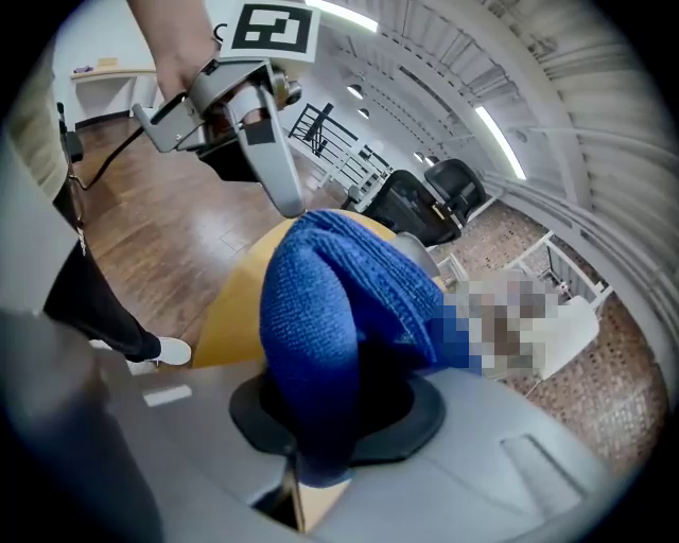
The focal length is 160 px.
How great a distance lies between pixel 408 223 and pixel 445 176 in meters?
0.309

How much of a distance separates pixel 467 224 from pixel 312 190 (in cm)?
341.0

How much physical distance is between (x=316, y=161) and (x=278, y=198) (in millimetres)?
3786

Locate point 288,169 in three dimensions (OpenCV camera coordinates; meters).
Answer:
(-0.042, -0.078, 0.114)

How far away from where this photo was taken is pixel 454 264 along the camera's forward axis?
85.81 inches

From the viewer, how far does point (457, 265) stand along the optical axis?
2.106 m

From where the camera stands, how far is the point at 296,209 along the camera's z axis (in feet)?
0.426

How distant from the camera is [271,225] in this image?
143.1 cm

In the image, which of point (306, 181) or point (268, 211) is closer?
point (268, 211)

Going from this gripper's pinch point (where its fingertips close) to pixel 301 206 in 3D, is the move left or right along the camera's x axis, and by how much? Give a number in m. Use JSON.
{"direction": "left", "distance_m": 0.026}

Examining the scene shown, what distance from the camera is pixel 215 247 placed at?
3.205 feet

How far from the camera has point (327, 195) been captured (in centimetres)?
244.9

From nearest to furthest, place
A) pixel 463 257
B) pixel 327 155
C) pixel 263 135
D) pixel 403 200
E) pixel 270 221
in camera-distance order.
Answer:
pixel 263 135 → pixel 403 200 → pixel 270 221 → pixel 463 257 → pixel 327 155

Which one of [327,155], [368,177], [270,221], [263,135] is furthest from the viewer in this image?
[327,155]

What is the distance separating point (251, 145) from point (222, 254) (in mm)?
1183

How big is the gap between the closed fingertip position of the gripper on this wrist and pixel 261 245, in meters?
0.159

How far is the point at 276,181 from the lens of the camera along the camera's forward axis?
0.385ft

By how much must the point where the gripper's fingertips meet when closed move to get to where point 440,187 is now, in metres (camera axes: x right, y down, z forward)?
(0.432, -0.387, 0.468)

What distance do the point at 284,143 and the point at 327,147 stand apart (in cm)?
428.2

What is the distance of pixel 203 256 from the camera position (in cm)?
88.0

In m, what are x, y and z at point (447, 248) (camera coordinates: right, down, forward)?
(2.430, -0.389, 3.245)

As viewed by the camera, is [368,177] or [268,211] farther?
[368,177]

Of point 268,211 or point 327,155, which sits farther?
point 327,155

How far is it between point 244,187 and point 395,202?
62.22 inches

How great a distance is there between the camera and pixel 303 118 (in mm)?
2939

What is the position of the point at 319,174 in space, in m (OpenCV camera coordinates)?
(-0.402, -1.790, 2.875)
